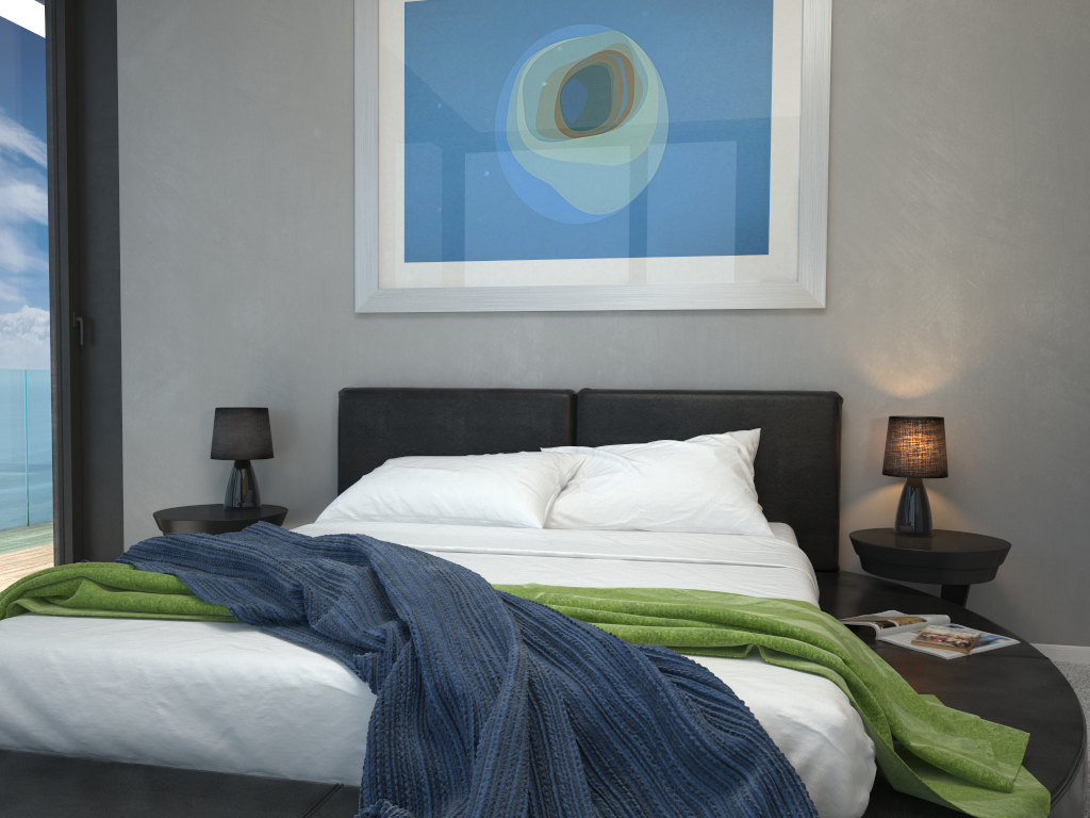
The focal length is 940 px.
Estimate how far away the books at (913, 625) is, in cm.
252.2
